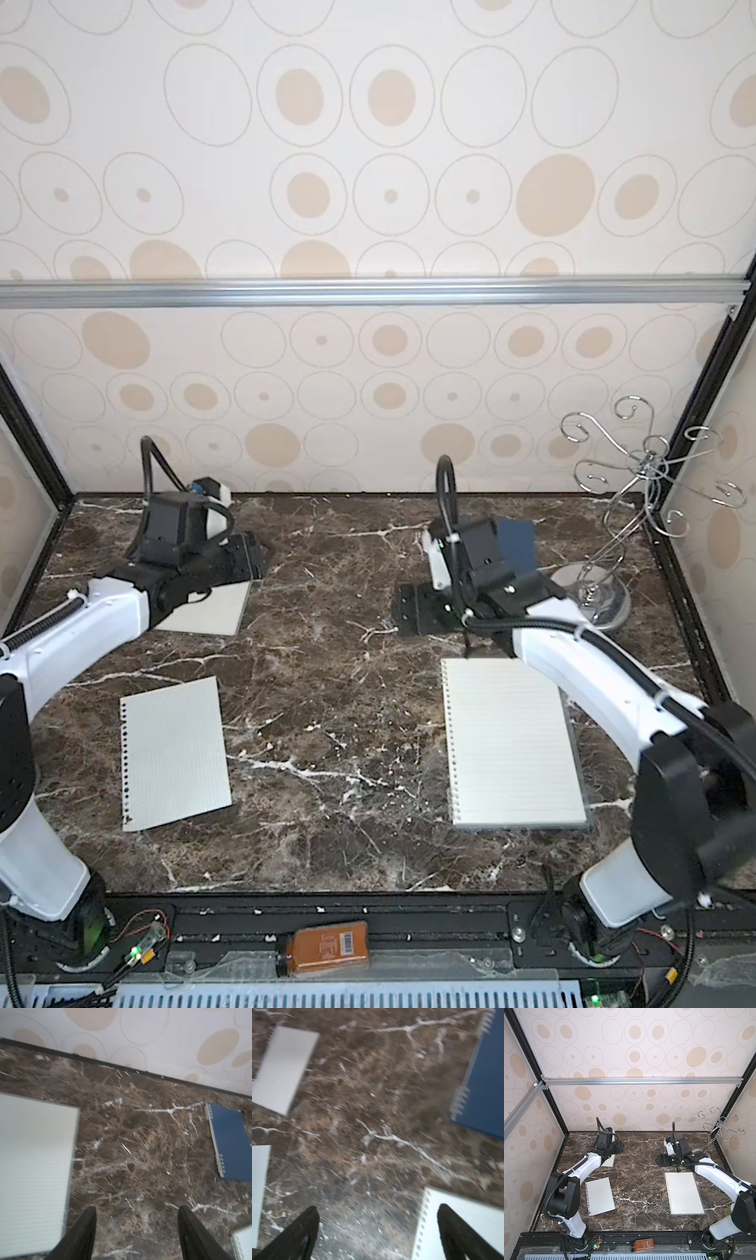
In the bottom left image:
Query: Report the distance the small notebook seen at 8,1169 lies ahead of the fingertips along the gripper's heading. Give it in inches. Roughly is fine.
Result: 4
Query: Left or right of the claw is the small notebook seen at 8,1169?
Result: left
